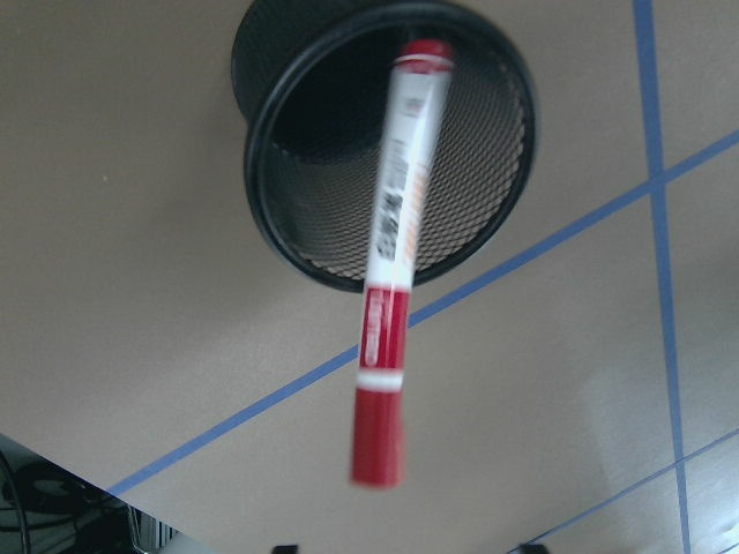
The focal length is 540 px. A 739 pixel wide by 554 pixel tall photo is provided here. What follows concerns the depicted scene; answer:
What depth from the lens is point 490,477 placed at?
512mm

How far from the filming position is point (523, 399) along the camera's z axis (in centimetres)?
45.2

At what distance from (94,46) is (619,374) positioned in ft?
1.479

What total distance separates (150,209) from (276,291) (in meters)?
0.085

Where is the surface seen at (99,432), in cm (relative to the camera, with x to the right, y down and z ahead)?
(-17.6, 10.0, 34.9)

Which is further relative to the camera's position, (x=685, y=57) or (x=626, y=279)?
(x=626, y=279)

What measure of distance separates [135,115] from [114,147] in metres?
0.018

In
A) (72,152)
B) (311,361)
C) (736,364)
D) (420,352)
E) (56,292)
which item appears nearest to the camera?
(72,152)

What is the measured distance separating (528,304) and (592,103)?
5.68 inches

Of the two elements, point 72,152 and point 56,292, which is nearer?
point 72,152

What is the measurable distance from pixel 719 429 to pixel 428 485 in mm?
340

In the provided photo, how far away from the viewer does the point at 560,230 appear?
13.88 inches

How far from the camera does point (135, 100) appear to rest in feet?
0.777

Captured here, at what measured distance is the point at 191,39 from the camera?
229 mm

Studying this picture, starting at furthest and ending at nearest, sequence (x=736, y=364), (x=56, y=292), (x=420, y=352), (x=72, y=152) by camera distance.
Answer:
(x=736, y=364)
(x=420, y=352)
(x=56, y=292)
(x=72, y=152)

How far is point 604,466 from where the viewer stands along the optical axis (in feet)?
1.839

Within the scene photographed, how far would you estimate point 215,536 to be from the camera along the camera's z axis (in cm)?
45.1

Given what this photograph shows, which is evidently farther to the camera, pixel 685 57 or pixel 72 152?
pixel 685 57

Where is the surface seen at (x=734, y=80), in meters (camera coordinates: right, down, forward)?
(0.218, -0.119, 0.317)

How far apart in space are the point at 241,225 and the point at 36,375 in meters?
0.153

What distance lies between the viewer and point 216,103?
0.248 meters

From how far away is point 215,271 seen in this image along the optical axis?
0.985ft

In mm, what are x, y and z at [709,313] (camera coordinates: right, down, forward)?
(286, 29, 449)
